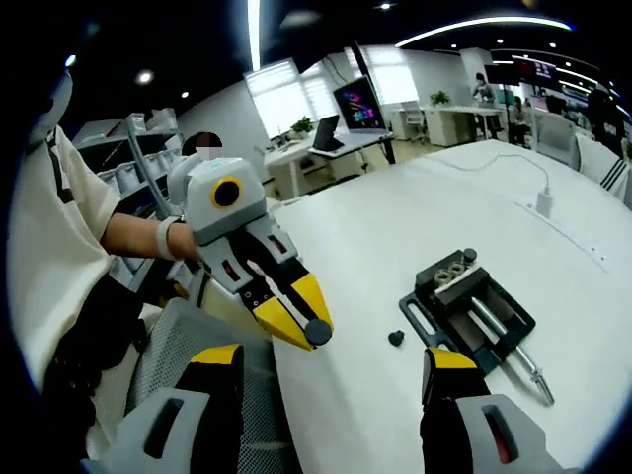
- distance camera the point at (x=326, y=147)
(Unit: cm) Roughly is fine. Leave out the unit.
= 72
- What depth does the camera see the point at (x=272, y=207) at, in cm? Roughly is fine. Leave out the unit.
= 103
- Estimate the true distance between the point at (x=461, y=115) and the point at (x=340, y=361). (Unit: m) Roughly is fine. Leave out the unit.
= 4.27
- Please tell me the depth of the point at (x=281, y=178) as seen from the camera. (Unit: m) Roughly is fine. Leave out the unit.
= 2.73
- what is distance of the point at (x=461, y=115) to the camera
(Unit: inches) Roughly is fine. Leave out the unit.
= 103
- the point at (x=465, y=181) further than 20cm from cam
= yes
